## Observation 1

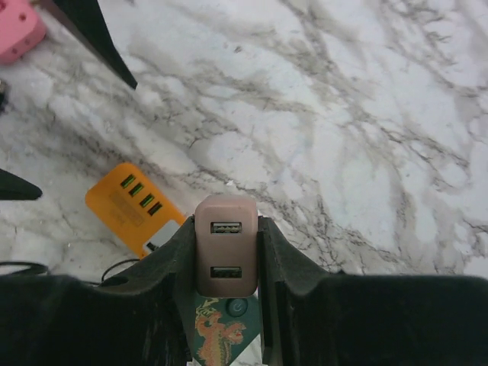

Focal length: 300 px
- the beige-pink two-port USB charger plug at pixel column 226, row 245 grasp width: 24 millimetres
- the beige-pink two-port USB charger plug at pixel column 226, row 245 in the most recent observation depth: 119 millimetres
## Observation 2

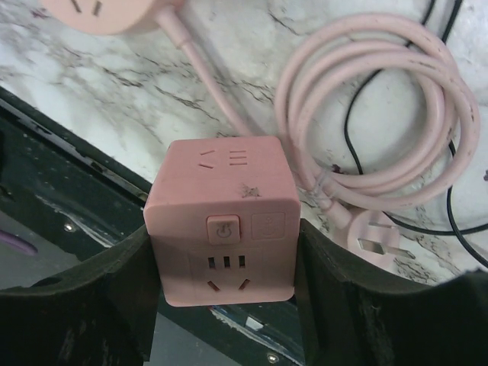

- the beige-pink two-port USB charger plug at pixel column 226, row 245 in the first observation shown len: 41 millimetres
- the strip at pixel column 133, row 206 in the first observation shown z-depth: 244 millimetres
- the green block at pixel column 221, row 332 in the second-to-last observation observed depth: 198 millimetres
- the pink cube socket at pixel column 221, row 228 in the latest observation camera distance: 112 millimetres
